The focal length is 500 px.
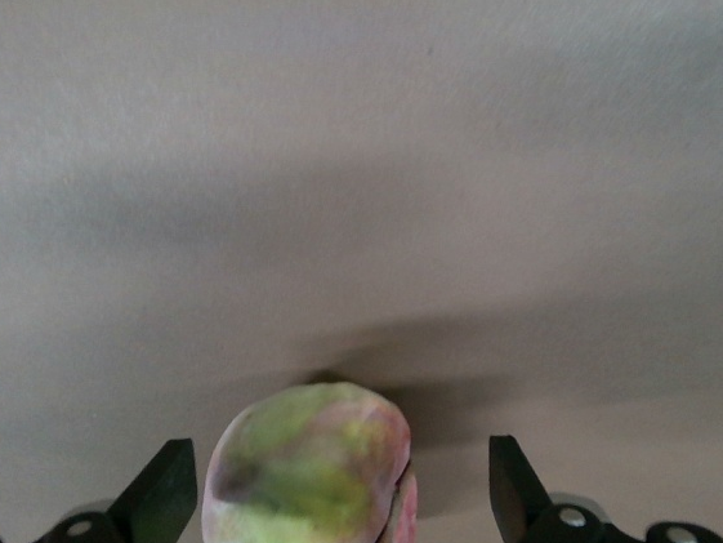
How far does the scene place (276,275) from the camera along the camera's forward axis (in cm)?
18.4

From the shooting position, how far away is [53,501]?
22.8 cm

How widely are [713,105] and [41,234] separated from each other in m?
0.236

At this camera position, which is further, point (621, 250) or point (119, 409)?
point (119, 409)

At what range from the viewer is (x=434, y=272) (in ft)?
0.582

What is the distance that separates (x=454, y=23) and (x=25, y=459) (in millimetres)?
248

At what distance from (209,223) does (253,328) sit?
0.139ft

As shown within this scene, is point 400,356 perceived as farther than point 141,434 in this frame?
No

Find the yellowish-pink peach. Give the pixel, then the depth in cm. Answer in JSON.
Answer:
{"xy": [308, 481], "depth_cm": 14.5}

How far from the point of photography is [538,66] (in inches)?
6.05

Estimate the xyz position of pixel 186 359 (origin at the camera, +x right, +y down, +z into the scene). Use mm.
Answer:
(-69, 34, 198)

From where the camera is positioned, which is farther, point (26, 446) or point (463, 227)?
point (26, 446)

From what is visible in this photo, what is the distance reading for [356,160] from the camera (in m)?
0.169

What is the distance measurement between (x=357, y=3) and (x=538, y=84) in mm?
62

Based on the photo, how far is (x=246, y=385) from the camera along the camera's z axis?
0.652ft

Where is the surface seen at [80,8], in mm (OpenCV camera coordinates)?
(-91, -86, 162)

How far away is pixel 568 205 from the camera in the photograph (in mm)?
165

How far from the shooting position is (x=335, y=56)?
0.523 feet
